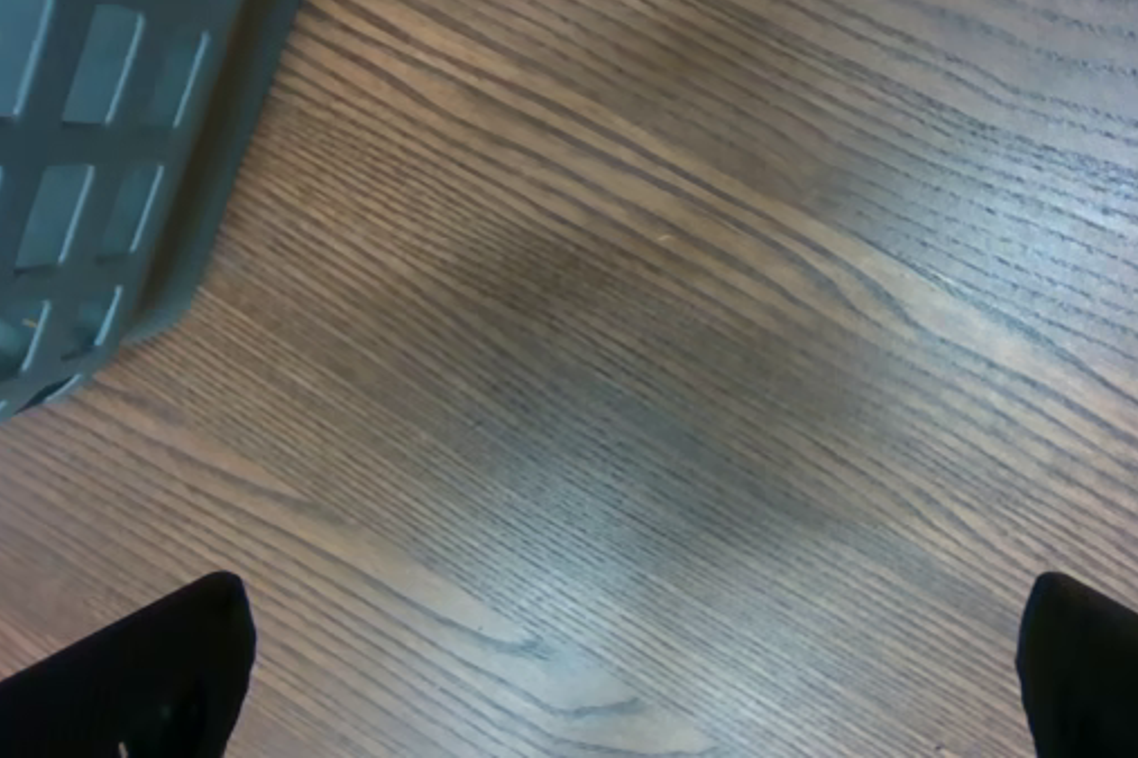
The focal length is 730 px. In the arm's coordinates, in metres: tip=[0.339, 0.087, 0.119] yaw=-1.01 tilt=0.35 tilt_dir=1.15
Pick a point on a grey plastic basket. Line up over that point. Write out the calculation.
Grey plastic basket: pixel (106, 97)
Going straight down, the gripper lands at: (707, 398)
Gap right in the image ≈ -0.143 m
Gap up in the image ≈ 0.082 m
Image right, in the arm's axes = (cos(yaw), sin(yaw)) = (cos(-1.01), sin(-1.01)) = (0.532, -0.847)
Image up, in the arm's axes = (-sin(yaw), cos(yaw)) = (0.847, 0.532)
Move = gap right * image right + gap up * image up = -0.143 * (0.532, -0.847) + 0.082 * (0.847, 0.532) = (-0.007, 0.165) m
New position = tip + move = (0.339, 0.087) + (-0.007, 0.165) = (0.332, 0.252) m
Distance to move = sqrt((-0.007)^2 + 0.165^2) = 0.165 m
Lined up already (within 0.02 m)? 0.165 >= 0.02, so no
